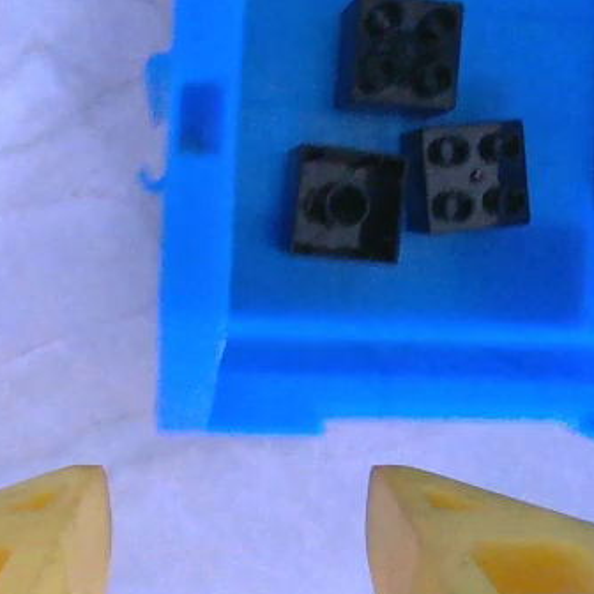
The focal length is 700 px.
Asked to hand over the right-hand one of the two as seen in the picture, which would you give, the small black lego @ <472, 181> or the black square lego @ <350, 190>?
the small black lego
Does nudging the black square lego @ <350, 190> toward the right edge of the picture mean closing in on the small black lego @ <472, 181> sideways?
yes
